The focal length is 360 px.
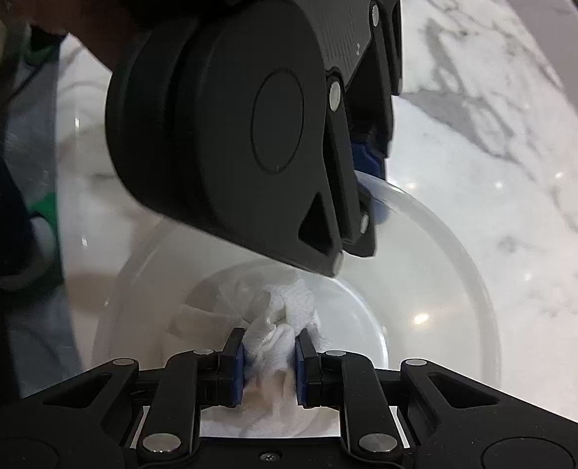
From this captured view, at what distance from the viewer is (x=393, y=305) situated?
0.724 feet

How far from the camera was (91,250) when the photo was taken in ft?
0.610

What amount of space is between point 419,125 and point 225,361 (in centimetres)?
24.0

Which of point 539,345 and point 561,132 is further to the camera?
point 561,132

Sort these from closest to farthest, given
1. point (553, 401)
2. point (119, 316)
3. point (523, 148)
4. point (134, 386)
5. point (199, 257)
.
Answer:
point (134, 386) < point (119, 316) < point (199, 257) < point (553, 401) < point (523, 148)

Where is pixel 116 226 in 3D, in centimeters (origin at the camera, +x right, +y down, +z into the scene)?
(-9.7, -0.5, 19.3)

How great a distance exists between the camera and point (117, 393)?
7.1 cm

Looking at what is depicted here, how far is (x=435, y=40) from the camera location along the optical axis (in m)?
0.315

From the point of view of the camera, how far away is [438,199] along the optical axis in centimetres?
25.3

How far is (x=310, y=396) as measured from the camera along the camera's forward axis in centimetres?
9.9

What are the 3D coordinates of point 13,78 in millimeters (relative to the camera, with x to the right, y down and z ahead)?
(-667, -394, 659)

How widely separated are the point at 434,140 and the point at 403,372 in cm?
22.6

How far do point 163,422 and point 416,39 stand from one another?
1.197ft

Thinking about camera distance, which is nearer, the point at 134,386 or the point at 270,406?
the point at 134,386

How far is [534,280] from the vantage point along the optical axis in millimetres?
261

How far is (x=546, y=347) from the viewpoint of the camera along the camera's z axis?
247 mm

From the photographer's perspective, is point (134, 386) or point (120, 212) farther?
point (120, 212)

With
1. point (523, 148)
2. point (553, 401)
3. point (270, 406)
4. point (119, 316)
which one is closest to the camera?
point (270, 406)

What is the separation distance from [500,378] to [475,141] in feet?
0.635

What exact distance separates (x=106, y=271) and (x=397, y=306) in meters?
0.173

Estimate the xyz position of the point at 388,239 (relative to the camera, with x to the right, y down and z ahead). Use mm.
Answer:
(63, 3, 229)

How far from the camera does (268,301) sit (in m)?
0.133
